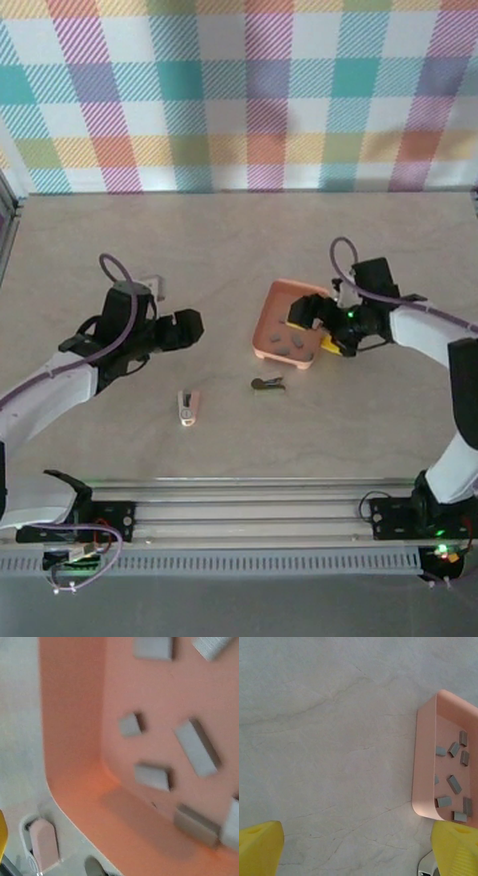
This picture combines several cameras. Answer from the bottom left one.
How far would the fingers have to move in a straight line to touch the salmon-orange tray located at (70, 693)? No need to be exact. The straight-line distance between the gripper tips and the salmon-orange tray located at (70, 693) is 10 centimetres.
